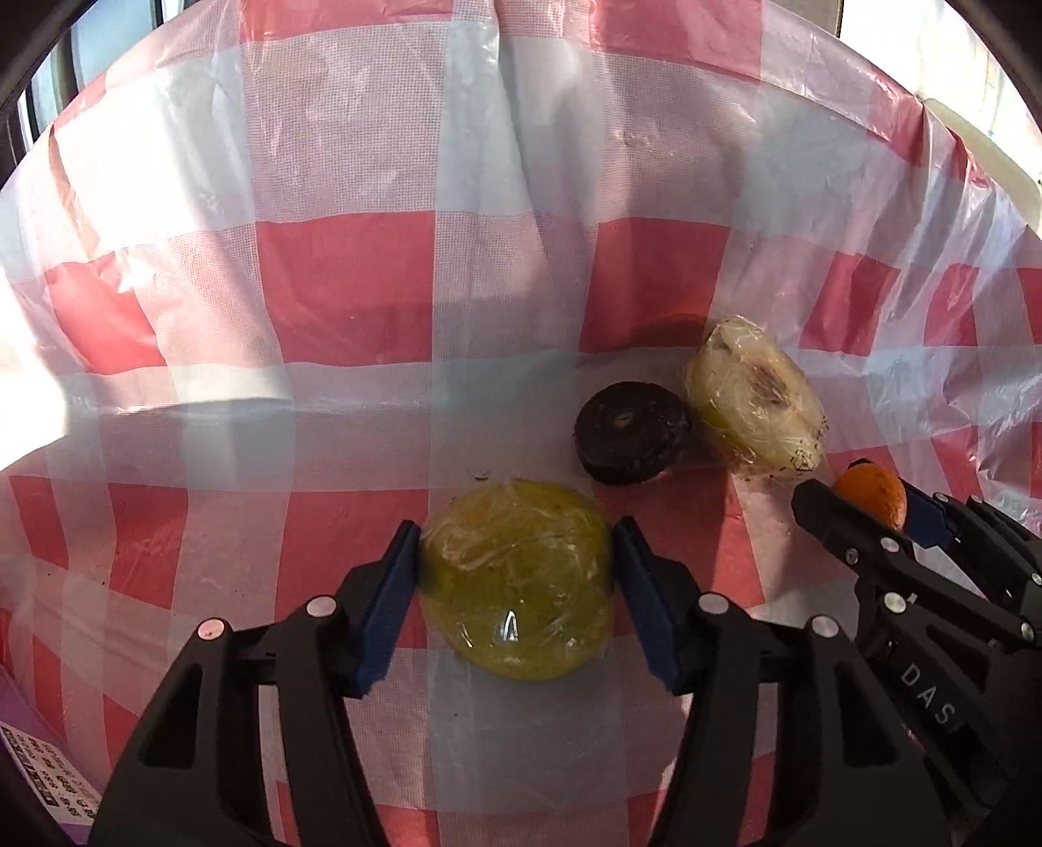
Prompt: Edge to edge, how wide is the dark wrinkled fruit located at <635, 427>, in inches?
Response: 1.5 in

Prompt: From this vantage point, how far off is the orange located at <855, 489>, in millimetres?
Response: 104 mm

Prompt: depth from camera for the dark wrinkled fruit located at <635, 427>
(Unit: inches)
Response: 4.9 in

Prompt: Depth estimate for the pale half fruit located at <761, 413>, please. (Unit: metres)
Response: 0.118 m

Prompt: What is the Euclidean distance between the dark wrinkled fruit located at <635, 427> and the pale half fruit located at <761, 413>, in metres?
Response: 0.045 m

